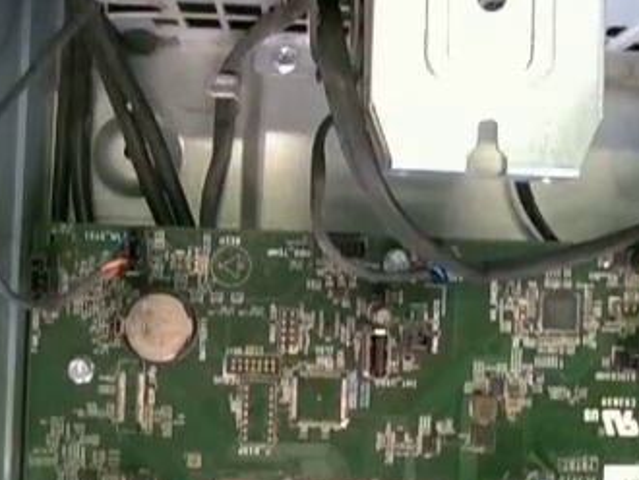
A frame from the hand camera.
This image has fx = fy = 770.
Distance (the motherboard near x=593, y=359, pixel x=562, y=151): 4.1 inches
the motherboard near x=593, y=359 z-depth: 9.4 inches
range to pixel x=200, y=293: 9.4 inches
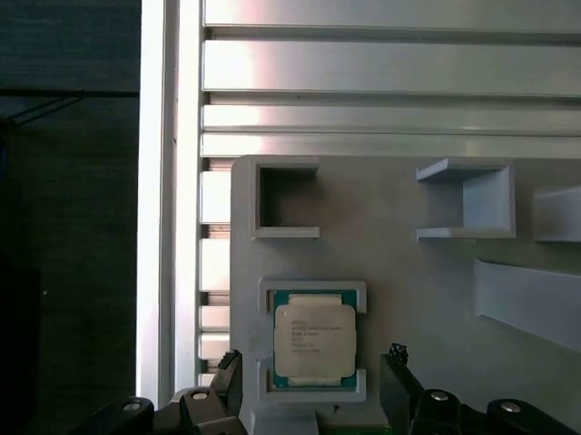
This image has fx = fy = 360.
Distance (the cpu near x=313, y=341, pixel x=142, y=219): 4.7 inches
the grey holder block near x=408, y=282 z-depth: 8.2 inches
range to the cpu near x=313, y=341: 7.5 inches
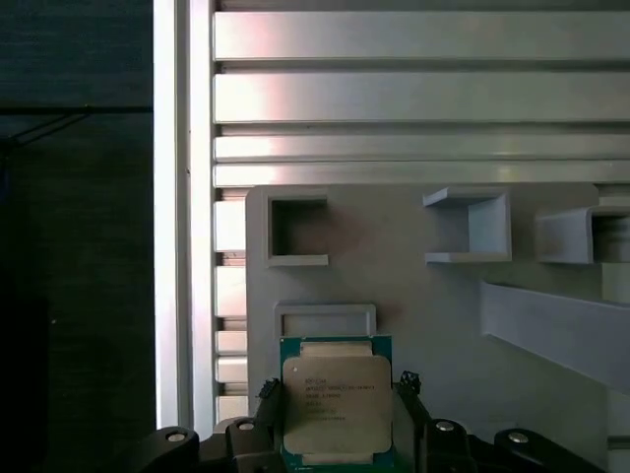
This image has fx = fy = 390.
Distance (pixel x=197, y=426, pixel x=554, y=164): 10.8 inches
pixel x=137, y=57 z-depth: 42.7 inches
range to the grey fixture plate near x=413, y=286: 9.2 inches
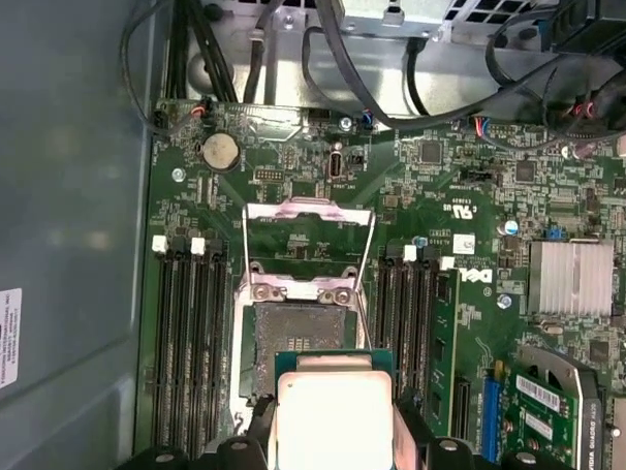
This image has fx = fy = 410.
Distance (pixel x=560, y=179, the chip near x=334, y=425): 8.0 inches
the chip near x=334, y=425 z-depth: 5.9 inches
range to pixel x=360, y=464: 5.9 inches
